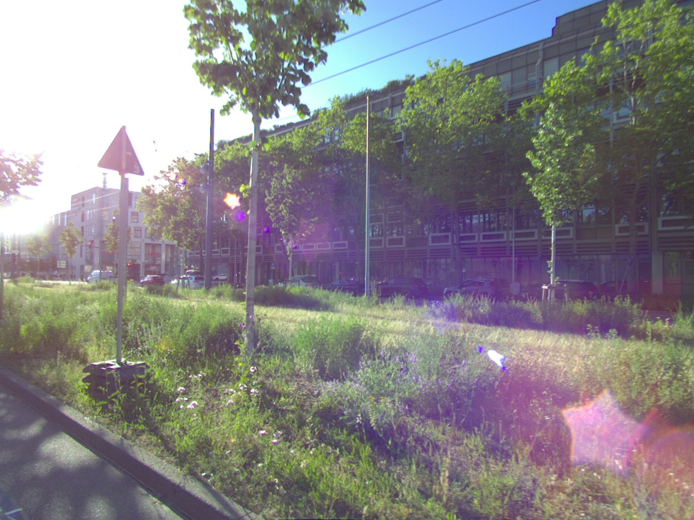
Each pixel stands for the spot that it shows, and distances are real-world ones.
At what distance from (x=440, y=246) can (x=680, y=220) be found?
17.6m

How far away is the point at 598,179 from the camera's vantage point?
40.6ft

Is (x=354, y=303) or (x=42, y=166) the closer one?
(x=42, y=166)

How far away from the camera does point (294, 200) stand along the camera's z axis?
19.6 m

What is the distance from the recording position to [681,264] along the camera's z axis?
29.1 metres

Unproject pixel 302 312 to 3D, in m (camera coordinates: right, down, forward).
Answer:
(-1.48, 1.69, 14.30)

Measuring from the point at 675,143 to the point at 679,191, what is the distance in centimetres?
365

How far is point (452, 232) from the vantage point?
40467 millimetres

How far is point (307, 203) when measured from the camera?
19977 millimetres

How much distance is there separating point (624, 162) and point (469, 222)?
23.7 m

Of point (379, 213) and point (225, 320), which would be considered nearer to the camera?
point (225, 320)

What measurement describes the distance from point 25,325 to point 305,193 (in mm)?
13766

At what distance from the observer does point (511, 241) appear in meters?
37.2

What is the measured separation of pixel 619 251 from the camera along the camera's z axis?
32605 millimetres

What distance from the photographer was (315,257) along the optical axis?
5163cm

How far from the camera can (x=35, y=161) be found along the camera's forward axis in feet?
38.8

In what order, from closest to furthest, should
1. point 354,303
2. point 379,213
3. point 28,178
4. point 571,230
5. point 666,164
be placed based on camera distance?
point 28,178, point 354,303, point 666,164, point 571,230, point 379,213

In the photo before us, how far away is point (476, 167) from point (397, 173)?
7097 millimetres

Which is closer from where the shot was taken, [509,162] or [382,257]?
[509,162]

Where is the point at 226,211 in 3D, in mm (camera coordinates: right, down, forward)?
(-13718, -5380, 48481)

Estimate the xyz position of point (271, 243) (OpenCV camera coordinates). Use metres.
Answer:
(-10.77, -2.32, 60.88)

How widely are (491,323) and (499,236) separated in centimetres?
2869

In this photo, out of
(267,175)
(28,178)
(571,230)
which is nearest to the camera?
(28,178)
